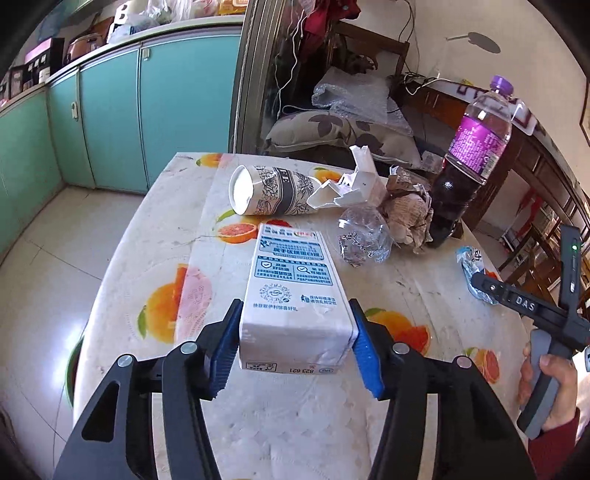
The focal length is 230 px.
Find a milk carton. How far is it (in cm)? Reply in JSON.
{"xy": [298, 325], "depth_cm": 8.9}
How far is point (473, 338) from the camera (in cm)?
17.7
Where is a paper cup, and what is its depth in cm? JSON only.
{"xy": [259, 190], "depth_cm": 20.8}
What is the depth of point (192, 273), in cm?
17.5
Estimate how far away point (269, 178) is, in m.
0.215
